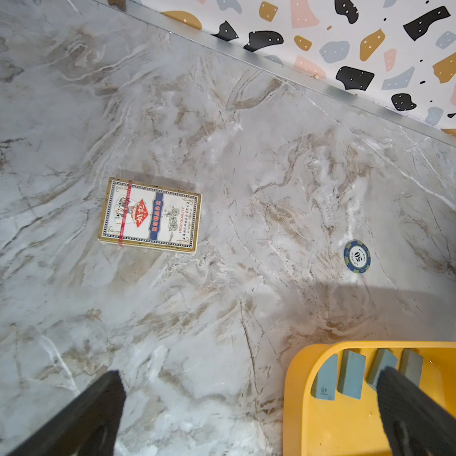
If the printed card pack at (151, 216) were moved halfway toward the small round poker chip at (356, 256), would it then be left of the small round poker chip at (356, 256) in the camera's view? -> Yes
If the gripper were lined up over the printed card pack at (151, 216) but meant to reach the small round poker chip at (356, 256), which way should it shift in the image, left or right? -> Right
